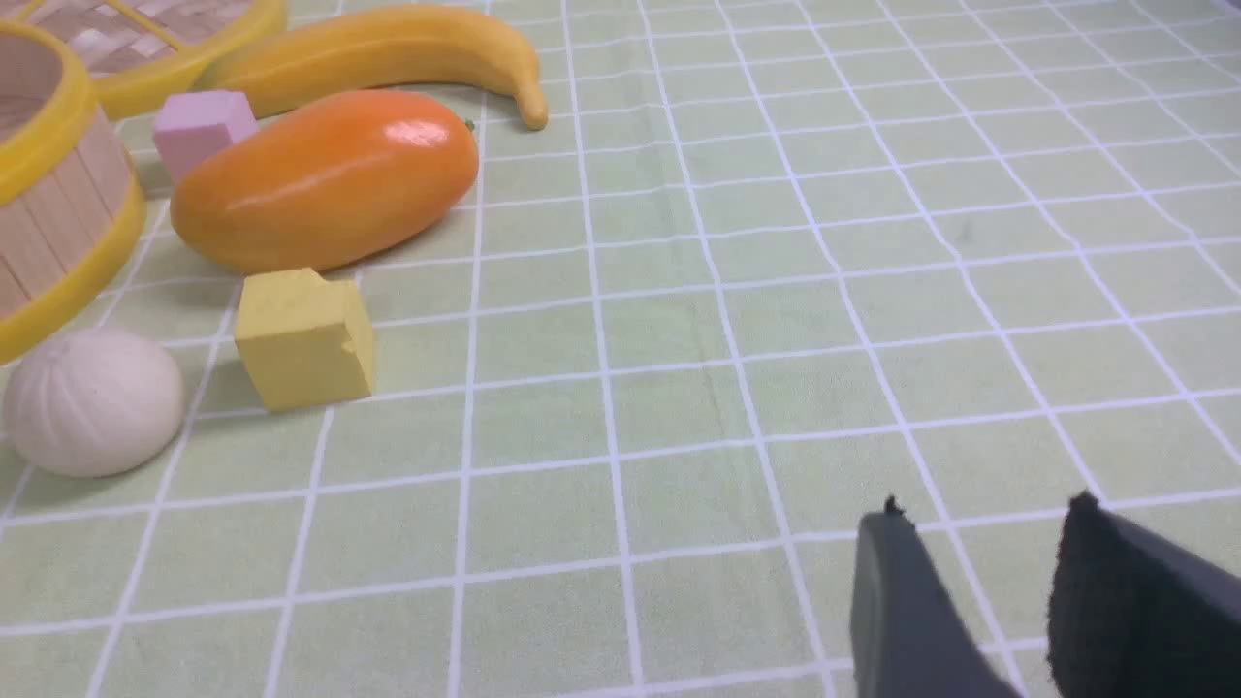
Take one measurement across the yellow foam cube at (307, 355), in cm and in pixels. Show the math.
True size ~ 4.8 cm
Edge pixels: (292, 270), (316, 405)
Size in pixels = sqrt((316 - 292)**2 + (405 - 270)**2) = 137 px
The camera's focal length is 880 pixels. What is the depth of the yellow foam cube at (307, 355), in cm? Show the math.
Distance = focal length * true size / size in pixels = 880 * 4.8 / 137 = 30.8 cm
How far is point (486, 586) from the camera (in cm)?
25.4
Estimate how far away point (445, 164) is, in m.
0.364
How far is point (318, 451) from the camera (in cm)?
29.6
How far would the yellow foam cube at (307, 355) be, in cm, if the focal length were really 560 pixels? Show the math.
Distance = focal length * true size / size in pixels = 560 * 4.8 / 137 = 19.6 cm
